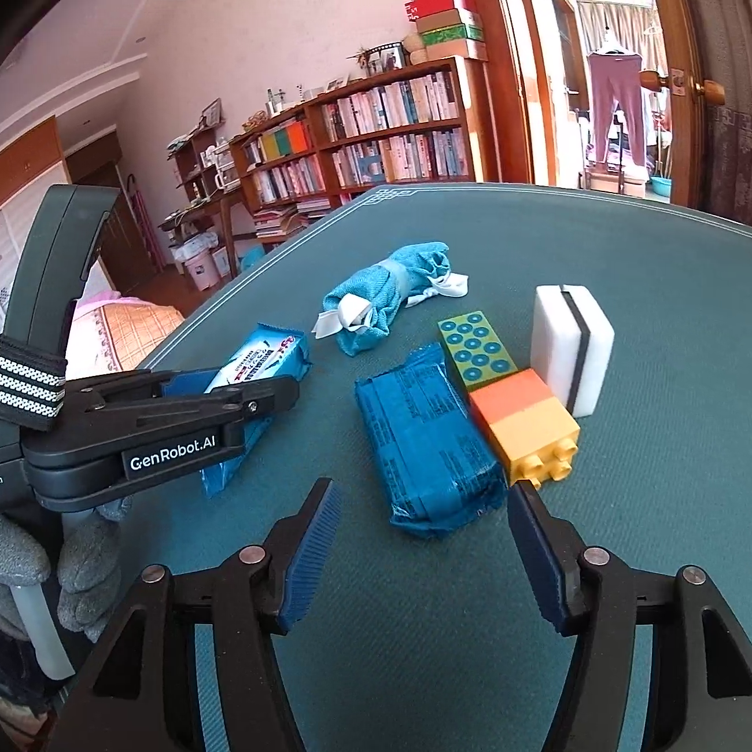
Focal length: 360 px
- A hand sweeping in sideways from the left side of the frame would come level with which one first, the white sponge or the blue snack packet at pixel (442, 474)?
- The blue snack packet
- Would light from a torch held at the blue snack packet at pixel (442, 474) have to travel right or left across the picture to reach the white sponge?
- Right
